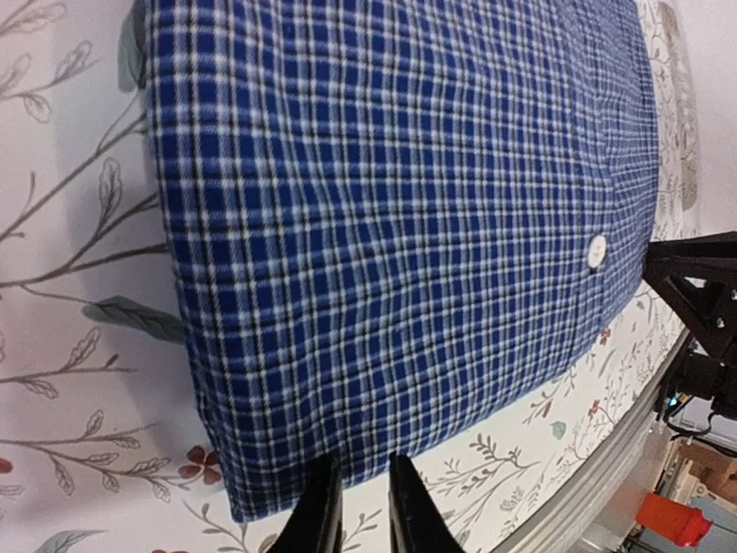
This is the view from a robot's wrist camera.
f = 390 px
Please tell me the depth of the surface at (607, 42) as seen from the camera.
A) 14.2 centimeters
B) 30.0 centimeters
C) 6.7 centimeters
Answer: A)
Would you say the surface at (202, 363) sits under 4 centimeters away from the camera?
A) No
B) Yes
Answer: A)
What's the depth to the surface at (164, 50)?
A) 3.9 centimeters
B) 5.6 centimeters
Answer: B)
